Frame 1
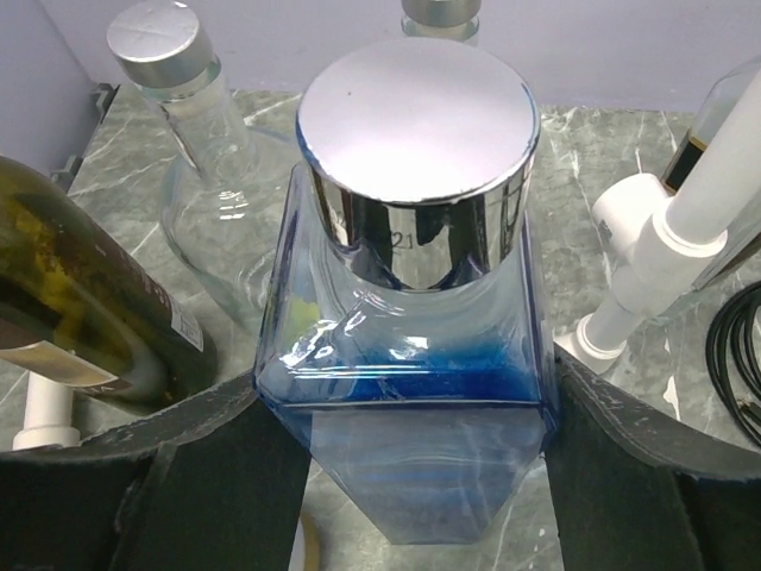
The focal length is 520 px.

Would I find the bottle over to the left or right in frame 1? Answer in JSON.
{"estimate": "left"}

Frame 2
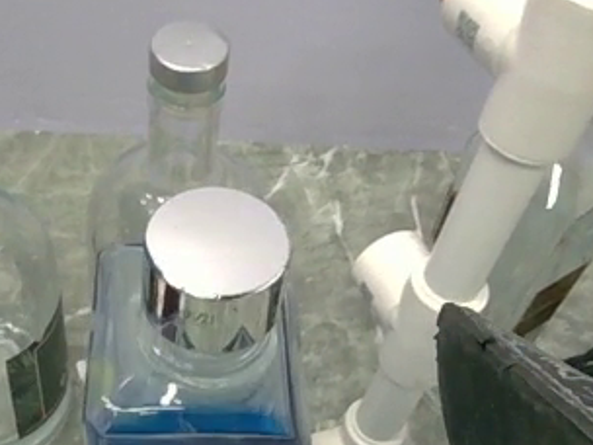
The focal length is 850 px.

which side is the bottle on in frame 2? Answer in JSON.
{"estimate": "left"}

